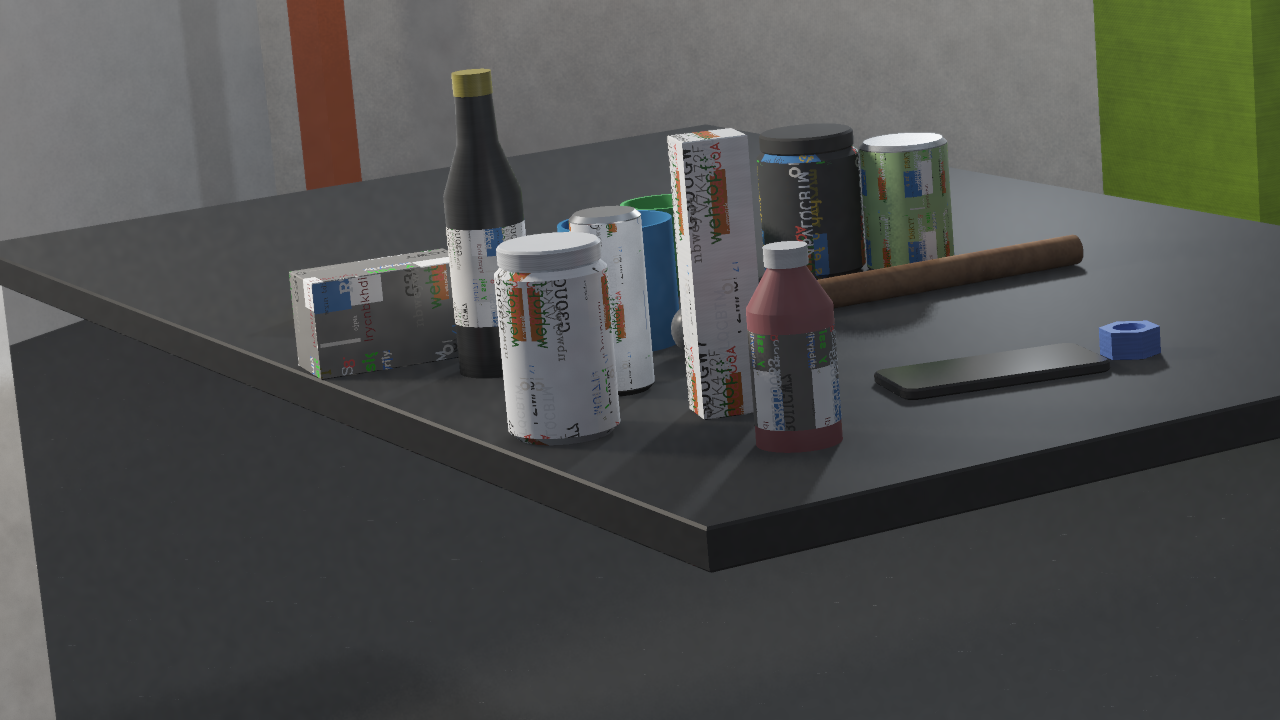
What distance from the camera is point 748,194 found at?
234.6 cm

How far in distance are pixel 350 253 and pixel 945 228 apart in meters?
0.615

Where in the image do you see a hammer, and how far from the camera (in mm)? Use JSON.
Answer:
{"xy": [953, 271], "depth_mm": 2735}

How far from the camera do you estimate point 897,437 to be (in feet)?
7.464

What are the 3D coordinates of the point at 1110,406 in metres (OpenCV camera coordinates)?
(0.323, 0.032, 2.311)

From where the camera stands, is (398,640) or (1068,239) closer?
(1068,239)

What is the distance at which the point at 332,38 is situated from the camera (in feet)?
19.517

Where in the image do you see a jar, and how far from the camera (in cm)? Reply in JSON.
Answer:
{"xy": [556, 338], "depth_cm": 231.1}

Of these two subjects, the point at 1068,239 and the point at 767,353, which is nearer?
the point at 767,353

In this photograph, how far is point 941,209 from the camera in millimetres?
2810

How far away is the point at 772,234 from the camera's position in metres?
2.827

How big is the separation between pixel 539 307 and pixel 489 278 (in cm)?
24.1

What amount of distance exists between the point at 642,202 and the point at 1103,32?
236.0 centimetres

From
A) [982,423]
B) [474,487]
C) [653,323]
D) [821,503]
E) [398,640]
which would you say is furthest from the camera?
[474,487]

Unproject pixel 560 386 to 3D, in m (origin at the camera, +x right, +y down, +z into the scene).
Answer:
(-0.055, 0.018, 2.318)

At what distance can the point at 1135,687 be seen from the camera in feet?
12.646

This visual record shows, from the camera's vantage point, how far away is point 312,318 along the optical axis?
8.527 feet

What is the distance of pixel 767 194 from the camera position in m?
2.823

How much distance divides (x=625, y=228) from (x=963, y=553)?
6.855 ft
